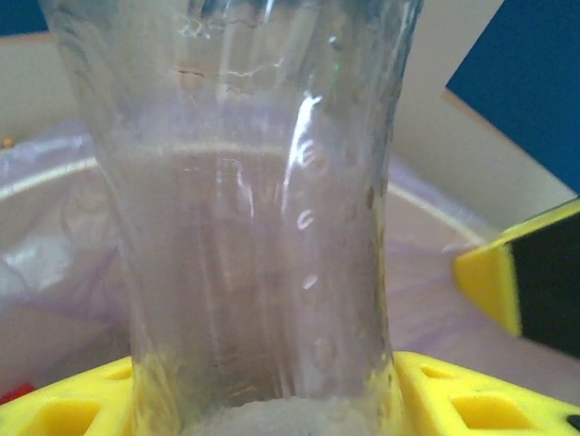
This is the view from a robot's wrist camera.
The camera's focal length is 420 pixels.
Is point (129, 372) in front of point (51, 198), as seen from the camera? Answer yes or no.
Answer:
Yes
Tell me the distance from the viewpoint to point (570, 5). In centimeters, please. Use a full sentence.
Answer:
Measured from the camera, point (570, 5) is 51.0 cm away.
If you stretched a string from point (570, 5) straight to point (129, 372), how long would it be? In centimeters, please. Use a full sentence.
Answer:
The distance of point (570, 5) from point (129, 372) is about 63.3 cm.
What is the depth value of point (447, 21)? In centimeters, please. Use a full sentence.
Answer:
Relative to the camera, point (447, 21) sits at a depth of 61.2 cm.
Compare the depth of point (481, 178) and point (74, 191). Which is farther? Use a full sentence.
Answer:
Of the two, point (481, 178) and point (74, 191), the farther is point (481, 178).
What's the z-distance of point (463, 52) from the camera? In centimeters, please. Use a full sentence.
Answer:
The estimated depth of point (463, 52) from the camera is 61.2 cm.
